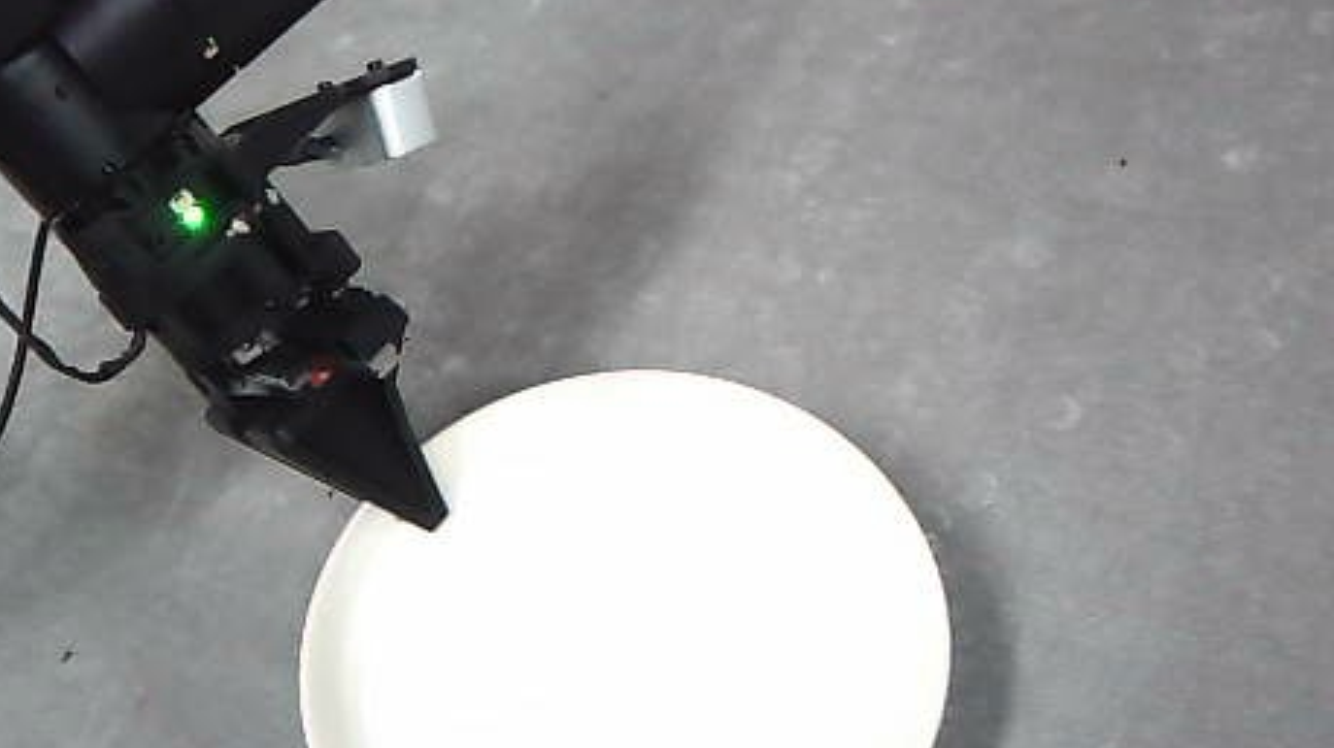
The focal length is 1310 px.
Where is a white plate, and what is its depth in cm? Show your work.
Position in the image: (616, 708)
Edges: (301, 665), (948, 665)
Size in the image = 948 - 301 = 647 px
Physical size ≈ 21.1 cm
Depth = focal length × physical size / size in the image = 1310 × 21.1 / 647 = 42.7 cm
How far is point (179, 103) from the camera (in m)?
0.38
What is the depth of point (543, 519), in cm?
47.5
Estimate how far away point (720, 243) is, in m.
0.54
